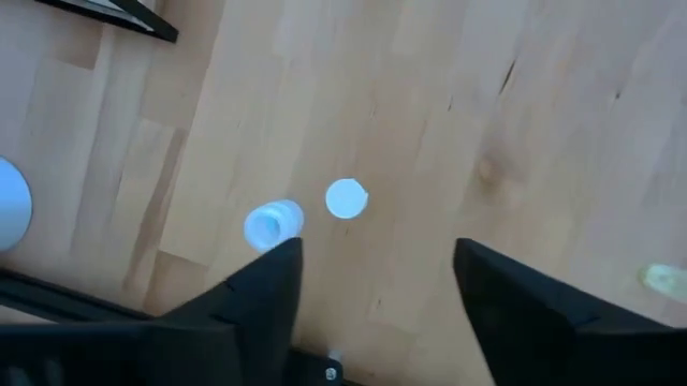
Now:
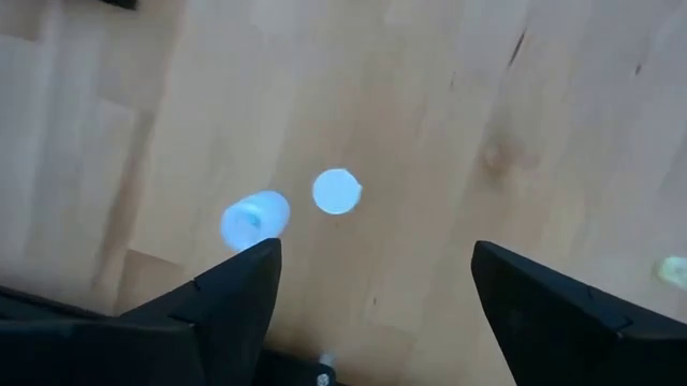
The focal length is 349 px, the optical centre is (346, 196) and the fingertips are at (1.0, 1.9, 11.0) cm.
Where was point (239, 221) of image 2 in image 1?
[261, 224]
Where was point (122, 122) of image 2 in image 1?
[159, 138]
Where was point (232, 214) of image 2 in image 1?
[254, 218]
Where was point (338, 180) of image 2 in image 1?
[348, 189]
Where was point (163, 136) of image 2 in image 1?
[194, 150]
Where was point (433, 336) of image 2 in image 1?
[432, 337]
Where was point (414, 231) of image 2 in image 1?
[416, 237]
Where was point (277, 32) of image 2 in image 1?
[295, 59]
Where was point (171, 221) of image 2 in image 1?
[198, 225]
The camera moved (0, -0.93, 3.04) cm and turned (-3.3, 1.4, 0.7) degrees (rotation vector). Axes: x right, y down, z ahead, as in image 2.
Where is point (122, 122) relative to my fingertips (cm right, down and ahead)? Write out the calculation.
In image 1: (159, 138)
Lens distortion: small
With the camera's turn undone = (159, 138) rotated by (3.3, -1.4, -0.7) degrees = (145, 119)
Parallax in x = 145 - 122 = 23 px
Pixels from centre = 145 - 346 = -201 px
Depth = (focal length * move right - pixels from centre * move ahead) / parallax = (349 * 0 - (-201) * 3.04) / 23 = (0 - (-611.04)) / 23 = 611.04 / 23 = 26.6 cm
Right of the camera ≈ -17.3 cm
Down from the camera ≈ -5.7 cm
From the fingertips = (right, down, depth) - fingertips = (-17.3, -5.7, 26.6) - (1.0, 1.9, 11.0) = (-18.3, -7.6, 15.6) cm
If I closed now, would that point be between the fingertips? no
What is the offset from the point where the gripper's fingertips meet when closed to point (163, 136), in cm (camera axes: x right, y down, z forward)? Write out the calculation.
In image 1: (194, 150)
Lens distortion: small
With the camera's turn undone = (194, 150) rotated by (3.3, -1.4, -0.7) degrees = (182, 131)
Parallax in x = 182 - 163 = 19 px
Pixels from centre = 182 - 346 = -164 px
Depth = (focal length * move right - pixels from centre * move ahead) / parallax = (349 * 0 - (-164) * 3.04) / 19 = (0 - (-498.56)) / 19 = 498.56 / 19 = 26.2 cm
Right of the camera = (x - centre x) * depth / focal length = (163 - 346) * 26.2 / 349 = -13.7 cm
Down from the camera = (y - centre y) * depth / focal length = (136 - 196) * 26.2 / 349 = -4.5 cm
From the fingertips = (right, down, depth) - fingertips = (-13.7, -4.5, 26.2) - (1.0, 1.9, 11.0) = (-14.7, -6.4, 15.2) cm
If I closed now, would that point be between the fingertips? no
